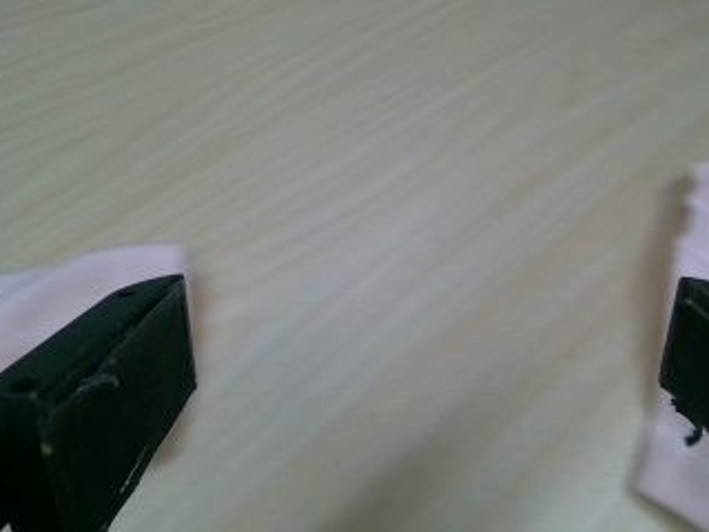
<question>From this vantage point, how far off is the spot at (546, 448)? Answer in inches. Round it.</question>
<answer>6</answer>
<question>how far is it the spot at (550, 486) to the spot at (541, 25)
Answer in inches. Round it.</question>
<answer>11</answer>
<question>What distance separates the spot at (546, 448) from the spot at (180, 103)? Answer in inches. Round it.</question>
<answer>9</answer>
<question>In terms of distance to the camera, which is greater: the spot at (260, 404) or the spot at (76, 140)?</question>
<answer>spot at (76, 140)</answer>
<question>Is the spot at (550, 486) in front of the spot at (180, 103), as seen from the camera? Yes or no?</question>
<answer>Yes.</answer>
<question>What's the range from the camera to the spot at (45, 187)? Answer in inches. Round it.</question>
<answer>9</answer>
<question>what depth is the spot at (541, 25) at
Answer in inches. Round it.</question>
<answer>12</answer>
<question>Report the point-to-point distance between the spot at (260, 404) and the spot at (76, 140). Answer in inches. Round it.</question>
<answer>7</answer>
